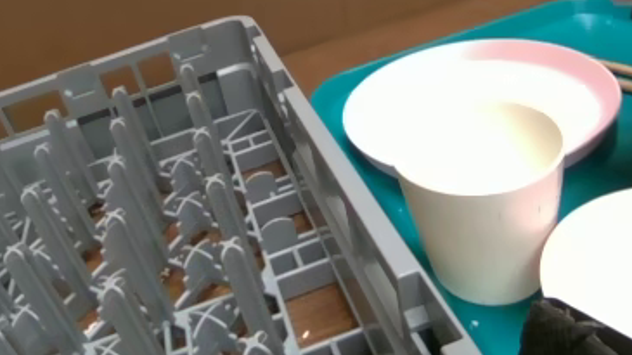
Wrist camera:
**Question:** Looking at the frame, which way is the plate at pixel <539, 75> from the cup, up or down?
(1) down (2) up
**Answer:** (2)

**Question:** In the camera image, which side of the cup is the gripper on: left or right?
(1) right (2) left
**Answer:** (2)

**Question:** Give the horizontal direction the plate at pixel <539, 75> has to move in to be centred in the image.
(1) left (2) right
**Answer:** (1)

